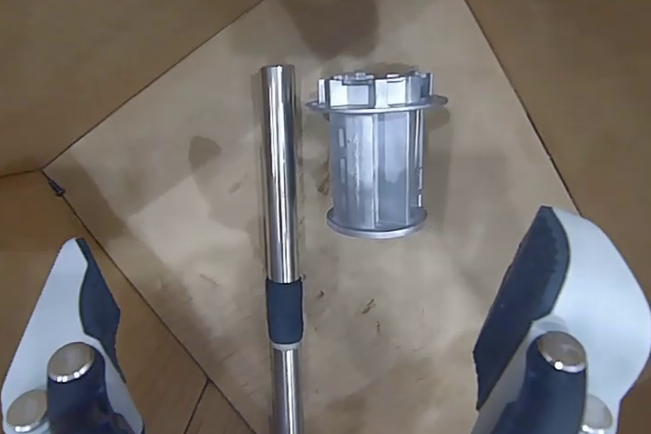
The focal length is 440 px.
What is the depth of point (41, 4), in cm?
10.3
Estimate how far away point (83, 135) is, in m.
0.219
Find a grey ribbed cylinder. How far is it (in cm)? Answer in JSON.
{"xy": [378, 166], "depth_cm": 17.8}
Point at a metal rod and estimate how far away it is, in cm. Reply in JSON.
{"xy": [279, 188], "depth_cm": 21.0}
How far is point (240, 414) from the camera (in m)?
0.255
